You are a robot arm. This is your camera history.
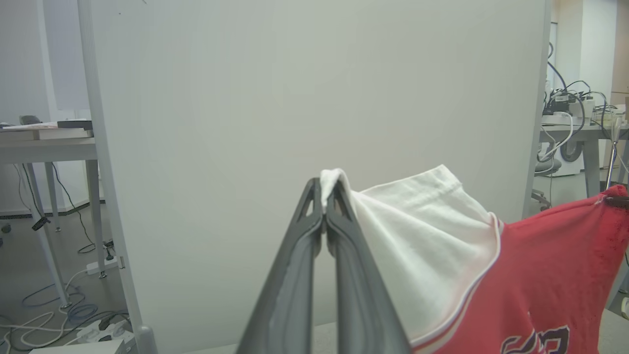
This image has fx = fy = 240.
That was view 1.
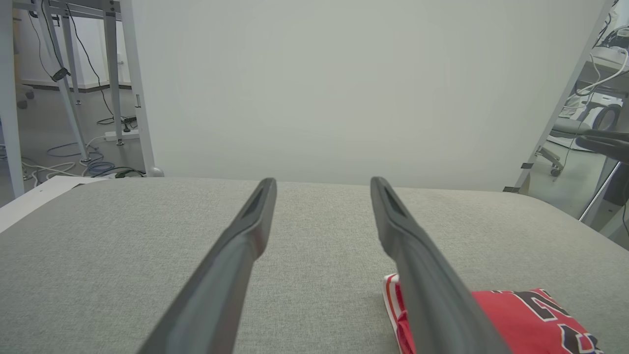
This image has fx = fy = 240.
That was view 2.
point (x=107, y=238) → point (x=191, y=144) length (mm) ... 436
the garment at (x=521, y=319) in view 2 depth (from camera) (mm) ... 218
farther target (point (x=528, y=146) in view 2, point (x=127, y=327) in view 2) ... point (x=528, y=146) in view 2
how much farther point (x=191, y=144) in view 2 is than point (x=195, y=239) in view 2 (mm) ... 380
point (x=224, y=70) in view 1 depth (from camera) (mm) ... 552
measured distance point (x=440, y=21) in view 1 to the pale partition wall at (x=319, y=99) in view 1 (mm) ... 377
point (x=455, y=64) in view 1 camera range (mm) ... 634
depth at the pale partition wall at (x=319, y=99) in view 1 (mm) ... 596
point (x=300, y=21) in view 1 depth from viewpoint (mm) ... 556
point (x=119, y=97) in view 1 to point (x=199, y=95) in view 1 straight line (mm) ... 177
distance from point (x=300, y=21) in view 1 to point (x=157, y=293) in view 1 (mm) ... 792
